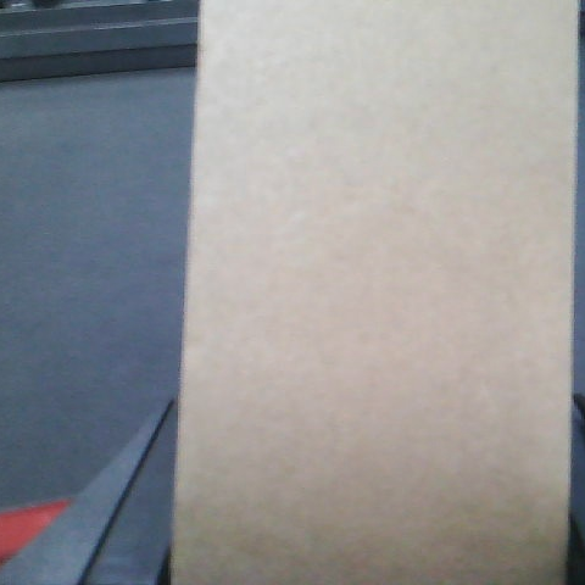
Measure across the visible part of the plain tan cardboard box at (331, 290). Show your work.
Real span: about 5.3 cm
Opposite edges: (187, 288), (573, 296)
Apparent span = sqrt((573 - 187)^2 + (296 - 288)^2) = 386 px
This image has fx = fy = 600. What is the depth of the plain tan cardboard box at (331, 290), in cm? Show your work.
Depth = focal length * real span / apparent span = 600 * 5.3 / 386 = 8.2 cm
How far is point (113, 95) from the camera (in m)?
1.027
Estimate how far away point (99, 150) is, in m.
0.864
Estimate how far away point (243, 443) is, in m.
0.080
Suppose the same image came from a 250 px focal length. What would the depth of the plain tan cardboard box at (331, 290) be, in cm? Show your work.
Depth = focal length * real span / apparent span = 250 * 5.3 / 386 = 3.4 cm
